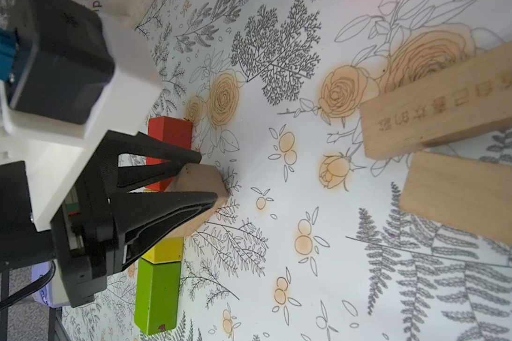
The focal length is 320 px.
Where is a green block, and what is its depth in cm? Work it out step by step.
Location: (157, 276)
Edge pixels: (155, 333), (159, 263)
Size in pixels = sqrt((159 - 155)**2 + (333 - 263)**2) = 70 px
Real size ~ 6.1 cm
Distance = focal length * real size / size in pixels = 320 * 6.1 / 70 = 27.9 cm
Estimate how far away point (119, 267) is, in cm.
18.7
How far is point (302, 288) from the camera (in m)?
0.190
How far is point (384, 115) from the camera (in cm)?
14.1
